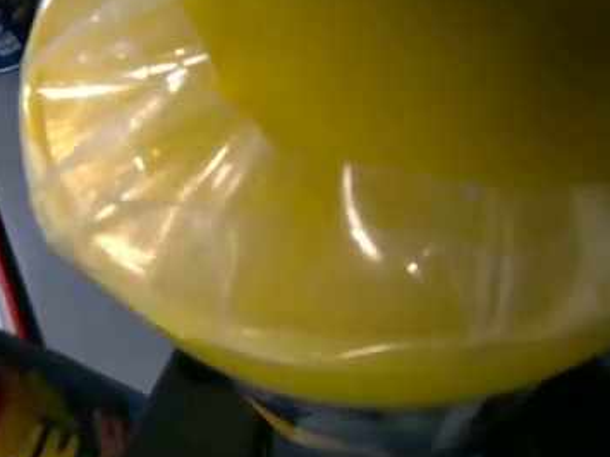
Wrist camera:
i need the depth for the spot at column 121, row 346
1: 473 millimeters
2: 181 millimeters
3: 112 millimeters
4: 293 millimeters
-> 4
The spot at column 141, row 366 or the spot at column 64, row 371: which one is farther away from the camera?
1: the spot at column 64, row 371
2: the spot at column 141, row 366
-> 2
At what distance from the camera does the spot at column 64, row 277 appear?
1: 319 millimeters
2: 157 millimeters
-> 1
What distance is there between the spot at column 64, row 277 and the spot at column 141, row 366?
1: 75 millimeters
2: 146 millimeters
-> 1
